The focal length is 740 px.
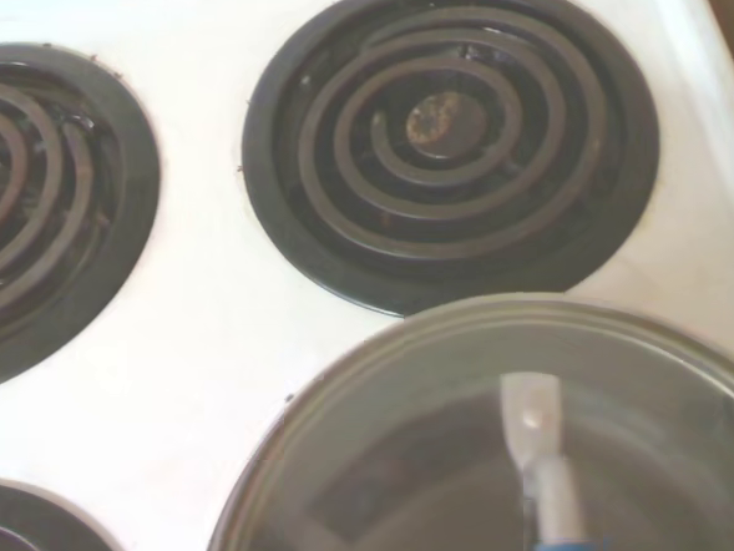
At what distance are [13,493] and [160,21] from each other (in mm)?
236

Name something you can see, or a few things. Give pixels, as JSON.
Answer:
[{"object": "lid", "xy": [378, 481]}]

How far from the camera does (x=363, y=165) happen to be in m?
0.345

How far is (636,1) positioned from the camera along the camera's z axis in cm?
37.3

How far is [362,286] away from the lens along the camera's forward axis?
0.323 m

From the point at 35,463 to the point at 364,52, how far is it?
0.770ft

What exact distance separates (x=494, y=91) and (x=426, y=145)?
0.135ft

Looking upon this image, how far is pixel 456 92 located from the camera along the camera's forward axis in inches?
13.98

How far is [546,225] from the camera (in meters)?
0.320

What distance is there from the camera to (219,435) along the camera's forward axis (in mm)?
308

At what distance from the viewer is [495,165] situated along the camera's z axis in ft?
1.086

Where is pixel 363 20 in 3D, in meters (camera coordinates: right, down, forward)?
(-0.002, -0.127, 0.375)

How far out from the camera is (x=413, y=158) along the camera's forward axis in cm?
34.6

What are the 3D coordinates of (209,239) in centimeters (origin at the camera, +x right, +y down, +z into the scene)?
(-7.2, -1.6, 34.2)

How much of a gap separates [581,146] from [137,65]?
0.220 metres
